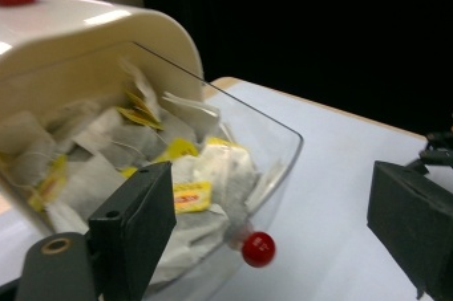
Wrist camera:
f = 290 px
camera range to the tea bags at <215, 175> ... 166 millimeters
